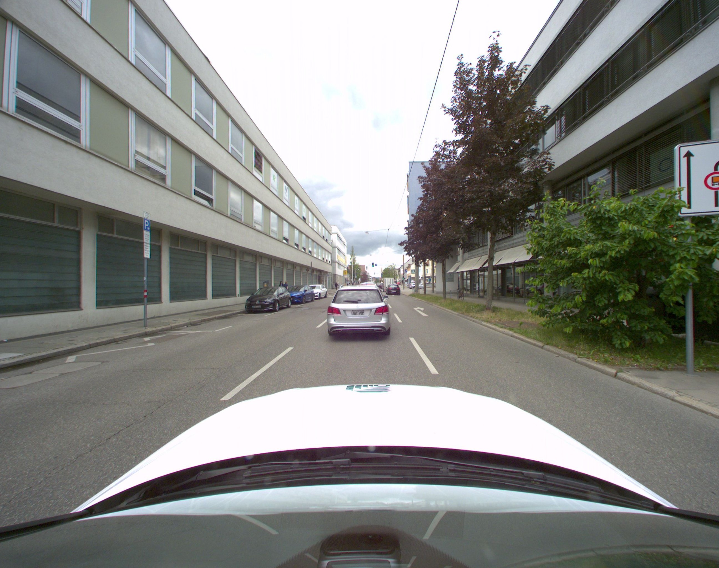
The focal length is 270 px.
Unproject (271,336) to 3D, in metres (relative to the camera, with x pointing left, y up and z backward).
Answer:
(2.73, -1.57, -7.94)

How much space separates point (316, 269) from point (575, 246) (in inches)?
1605

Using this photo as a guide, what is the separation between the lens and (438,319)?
36.8ft

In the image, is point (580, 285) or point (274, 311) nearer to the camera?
point (580, 285)

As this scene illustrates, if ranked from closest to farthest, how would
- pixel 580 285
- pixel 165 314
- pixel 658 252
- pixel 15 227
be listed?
pixel 658 252
pixel 580 285
pixel 15 227
pixel 165 314

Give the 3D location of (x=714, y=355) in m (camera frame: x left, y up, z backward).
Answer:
(-6.25, -1.29, -4.80)

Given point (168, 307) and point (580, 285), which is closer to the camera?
point (580, 285)

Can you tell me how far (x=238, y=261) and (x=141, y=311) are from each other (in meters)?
8.57

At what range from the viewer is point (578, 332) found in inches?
266

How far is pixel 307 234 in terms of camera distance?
36.4m

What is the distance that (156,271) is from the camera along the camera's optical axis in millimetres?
12334

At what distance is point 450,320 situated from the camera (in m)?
11.4

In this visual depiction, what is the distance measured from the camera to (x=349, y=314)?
7.19 metres

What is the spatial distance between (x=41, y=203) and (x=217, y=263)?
8.83 m

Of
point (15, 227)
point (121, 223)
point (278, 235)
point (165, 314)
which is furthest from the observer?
point (278, 235)

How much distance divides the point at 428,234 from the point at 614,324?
17.6m

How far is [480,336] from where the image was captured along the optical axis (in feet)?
25.7

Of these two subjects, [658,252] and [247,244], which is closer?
[658,252]

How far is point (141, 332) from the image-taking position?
28.1 ft

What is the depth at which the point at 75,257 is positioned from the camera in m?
8.96

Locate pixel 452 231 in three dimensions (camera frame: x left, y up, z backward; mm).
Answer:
(-6174, 3554, -18858)

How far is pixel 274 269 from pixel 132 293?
15.5 meters

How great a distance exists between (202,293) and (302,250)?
19.2 m
